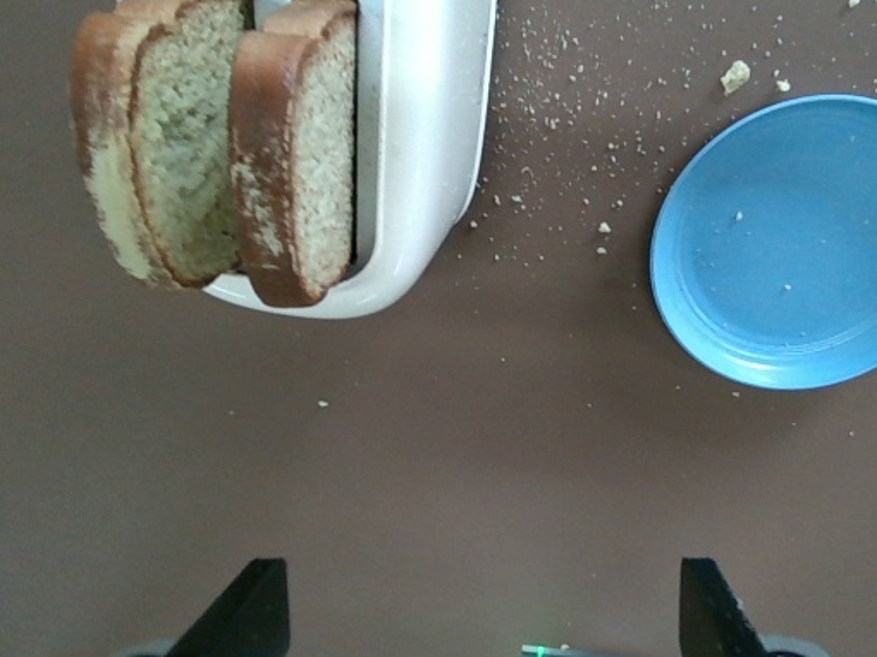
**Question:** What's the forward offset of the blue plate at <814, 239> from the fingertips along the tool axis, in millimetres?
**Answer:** 280 millimetres

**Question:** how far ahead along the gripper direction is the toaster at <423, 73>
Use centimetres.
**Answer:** 11.3 centimetres

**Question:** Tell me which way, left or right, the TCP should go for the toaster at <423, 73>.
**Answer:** Left

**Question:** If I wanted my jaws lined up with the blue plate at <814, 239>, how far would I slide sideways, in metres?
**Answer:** 0.197 metres to the right

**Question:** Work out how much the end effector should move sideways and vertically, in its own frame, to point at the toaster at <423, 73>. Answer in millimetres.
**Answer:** 31 millimetres to the left, 151 millimetres up

